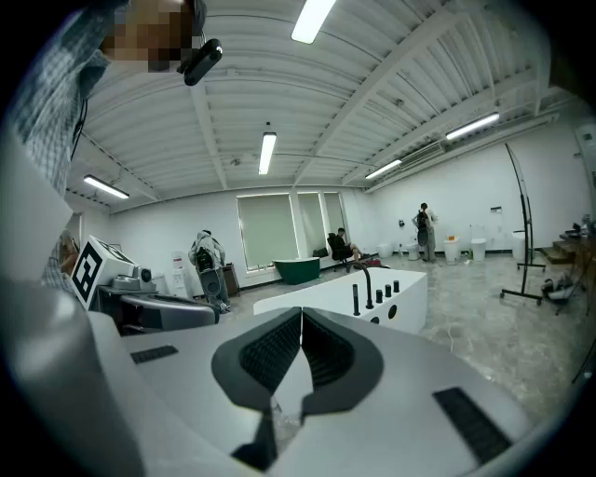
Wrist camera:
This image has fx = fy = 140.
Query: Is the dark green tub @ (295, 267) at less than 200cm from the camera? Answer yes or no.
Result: no
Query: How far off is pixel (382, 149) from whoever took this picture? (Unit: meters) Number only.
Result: 2.88
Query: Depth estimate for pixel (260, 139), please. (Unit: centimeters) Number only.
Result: 212
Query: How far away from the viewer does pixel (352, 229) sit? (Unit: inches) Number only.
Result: 189
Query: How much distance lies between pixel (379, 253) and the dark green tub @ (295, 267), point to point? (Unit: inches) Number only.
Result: 125
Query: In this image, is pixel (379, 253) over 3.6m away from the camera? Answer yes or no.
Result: yes
